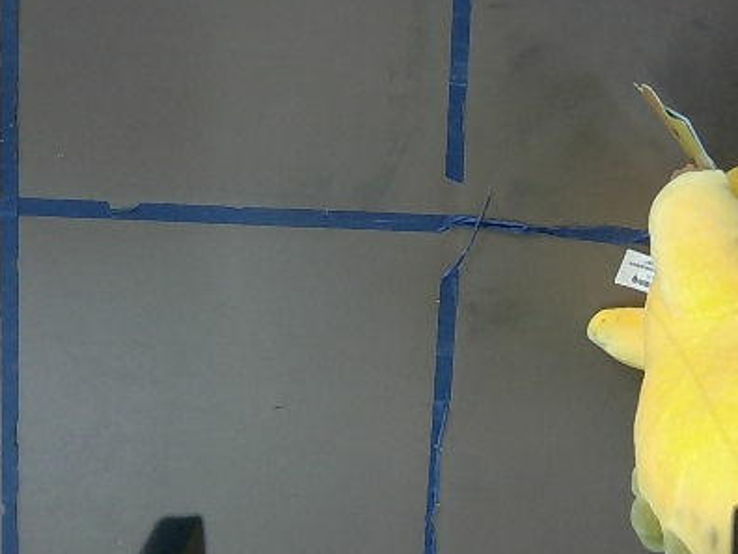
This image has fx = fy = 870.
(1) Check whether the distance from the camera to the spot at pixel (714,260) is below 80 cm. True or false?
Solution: True.
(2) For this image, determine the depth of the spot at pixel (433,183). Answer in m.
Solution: I'd estimate 0.471 m.
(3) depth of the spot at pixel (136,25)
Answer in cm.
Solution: 46.1 cm, roughly.
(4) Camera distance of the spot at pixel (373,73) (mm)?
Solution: Maybe 462 mm.
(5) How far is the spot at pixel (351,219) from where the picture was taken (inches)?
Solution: 18.7 in.
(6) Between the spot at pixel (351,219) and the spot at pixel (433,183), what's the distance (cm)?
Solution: Roughly 4.9 cm.
